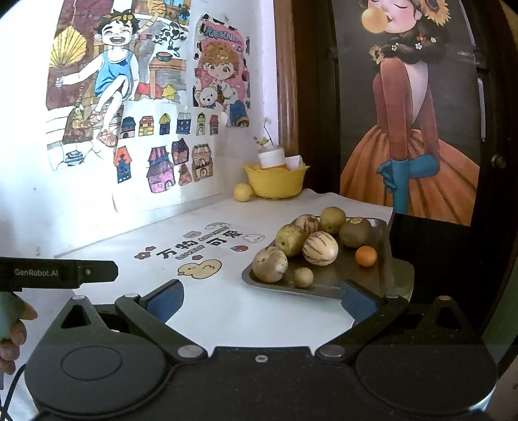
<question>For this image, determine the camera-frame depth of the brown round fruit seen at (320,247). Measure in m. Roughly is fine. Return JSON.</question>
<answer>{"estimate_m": 0.34}</answer>
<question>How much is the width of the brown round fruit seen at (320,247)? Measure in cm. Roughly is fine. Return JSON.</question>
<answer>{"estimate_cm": 5}</answer>
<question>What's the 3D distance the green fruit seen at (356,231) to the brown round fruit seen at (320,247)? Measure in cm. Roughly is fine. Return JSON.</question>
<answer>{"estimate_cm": 9}</answer>
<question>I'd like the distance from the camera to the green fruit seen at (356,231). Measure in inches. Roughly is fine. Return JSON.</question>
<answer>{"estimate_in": 15}</answer>
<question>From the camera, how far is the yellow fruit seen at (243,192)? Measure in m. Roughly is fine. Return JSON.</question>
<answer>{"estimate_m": 0.72}</answer>
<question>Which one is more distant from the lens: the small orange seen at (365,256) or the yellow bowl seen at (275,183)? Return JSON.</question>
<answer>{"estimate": "yellow bowl"}</answer>
